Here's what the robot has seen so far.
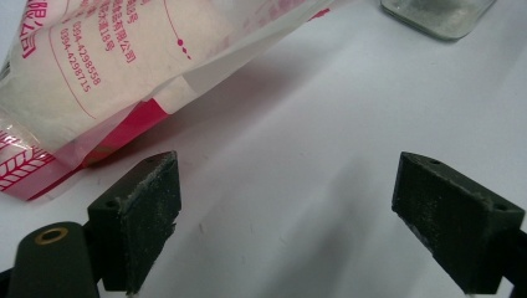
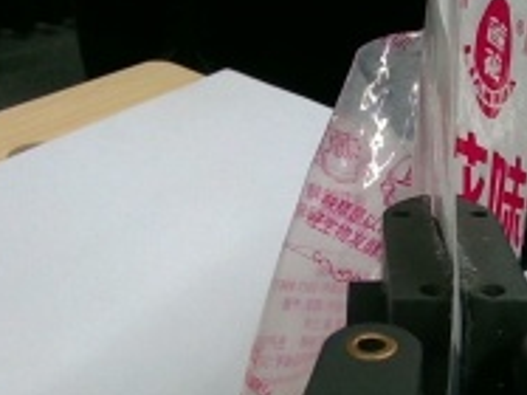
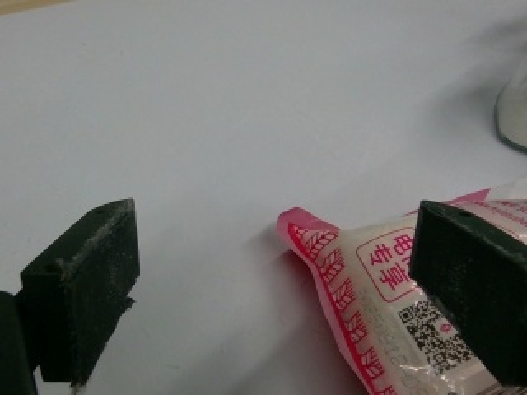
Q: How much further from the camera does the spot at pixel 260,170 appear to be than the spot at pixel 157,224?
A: 0.035 m
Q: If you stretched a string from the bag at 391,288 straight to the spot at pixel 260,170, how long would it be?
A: 0.111 m
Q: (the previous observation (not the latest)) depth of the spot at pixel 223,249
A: 0.461 m
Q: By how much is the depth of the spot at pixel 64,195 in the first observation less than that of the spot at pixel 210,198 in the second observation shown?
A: 0.394 m
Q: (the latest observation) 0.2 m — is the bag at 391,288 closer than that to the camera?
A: yes
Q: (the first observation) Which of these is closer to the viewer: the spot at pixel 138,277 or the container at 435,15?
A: the spot at pixel 138,277
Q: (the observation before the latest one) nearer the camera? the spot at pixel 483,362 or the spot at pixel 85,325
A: the spot at pixel 483,362
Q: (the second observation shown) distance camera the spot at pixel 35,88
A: 2.198 m
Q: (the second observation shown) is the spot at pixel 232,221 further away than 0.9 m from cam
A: no
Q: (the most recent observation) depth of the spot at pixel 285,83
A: 0.284 m
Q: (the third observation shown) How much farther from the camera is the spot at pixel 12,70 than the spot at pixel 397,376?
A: 0.130 m
